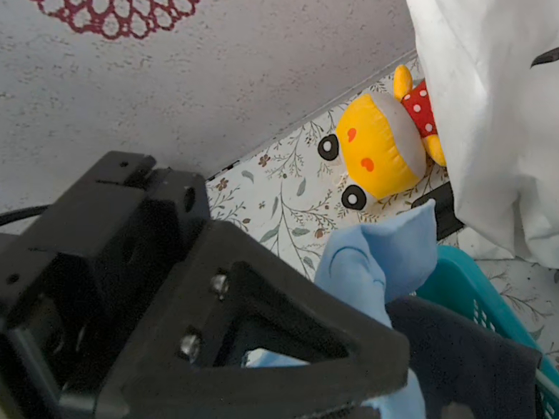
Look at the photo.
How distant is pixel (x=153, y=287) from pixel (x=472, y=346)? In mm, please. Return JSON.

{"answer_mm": 226}

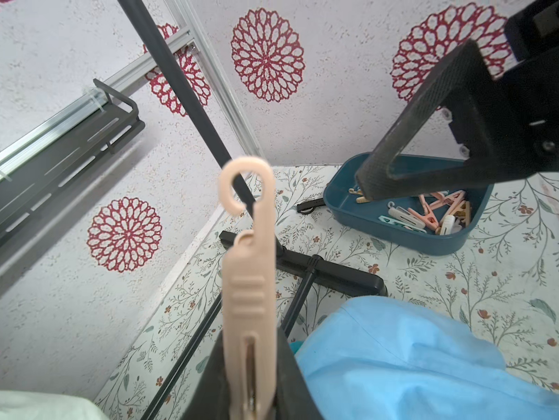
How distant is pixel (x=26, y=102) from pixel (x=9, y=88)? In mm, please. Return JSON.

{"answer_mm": 25}

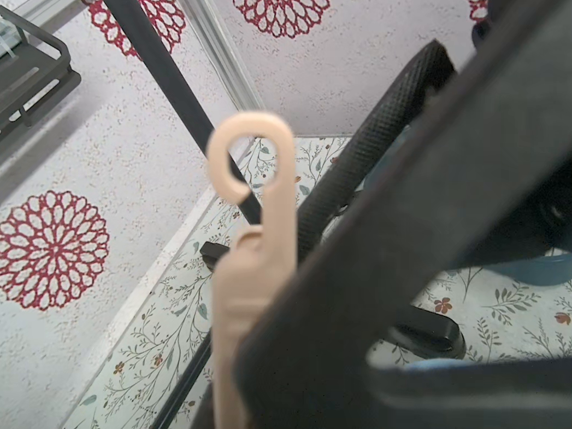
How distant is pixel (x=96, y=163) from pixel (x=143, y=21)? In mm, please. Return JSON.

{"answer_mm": 345}

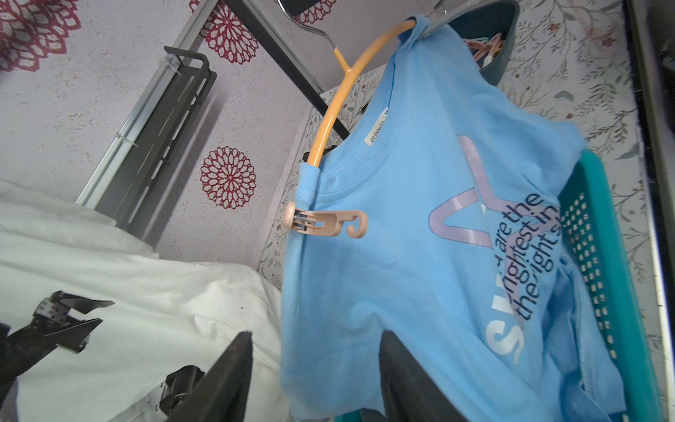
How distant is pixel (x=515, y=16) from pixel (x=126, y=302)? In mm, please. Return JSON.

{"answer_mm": 717}

